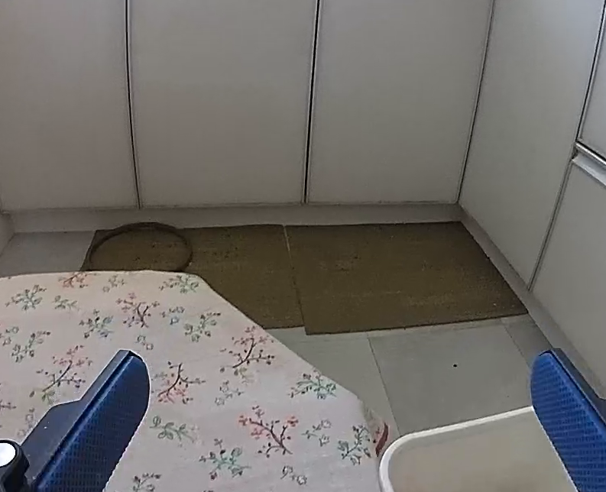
How far back from the lens is the spot at pixel (126, 79)?
=> Roughly 91.9cm.
What depth does the camera see the spot at pixel (229, 279) at?
=> Roughly 101.5cm.
What is the distance between the camera and the spot at pixel (121, 409)?
=> The camera is 9.5cm from the spot at pixel (121, 409).
Let me know the depth of the spot at pixel (410, 140).
=> About 107.8cm.
What's the length of the vector from the spot at pixel (410, 140) to the spot at pixel (276, 270)?
=> Around 43.7cm.
